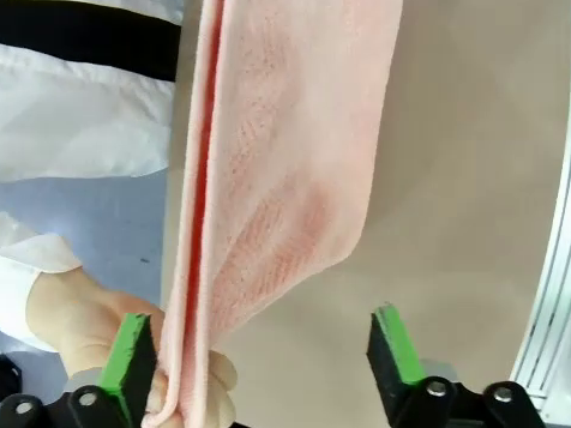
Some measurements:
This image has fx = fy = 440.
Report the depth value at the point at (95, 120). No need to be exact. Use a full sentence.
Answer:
From the viewpoint of this photo, the point at (95, 120) is 0.56 m away.
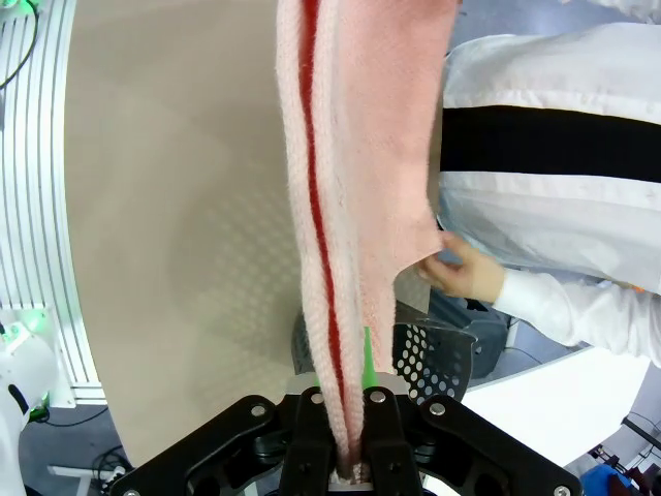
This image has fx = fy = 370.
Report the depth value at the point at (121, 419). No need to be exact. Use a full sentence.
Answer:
From the viewpoint of this photo, the point at (121, 419) is 0.55 m away.
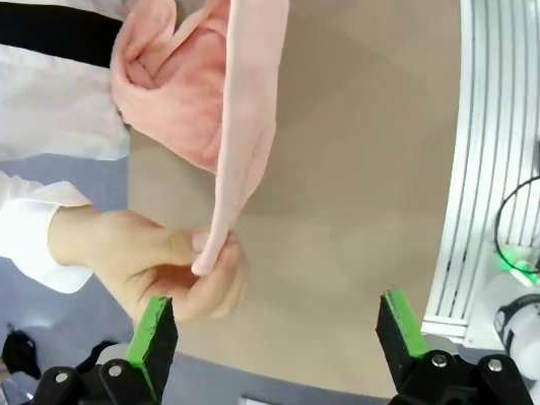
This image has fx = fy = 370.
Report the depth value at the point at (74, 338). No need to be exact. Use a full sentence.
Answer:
From the viewpoint of this photo, the point at (74, 338) is 2.12 m away.
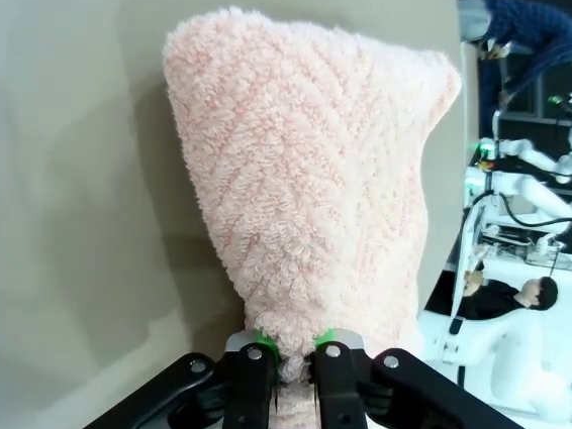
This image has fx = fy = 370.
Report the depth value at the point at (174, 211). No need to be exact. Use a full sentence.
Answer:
From the viewpoint of this photo, the point at (174, 211) is 0.14 m away.
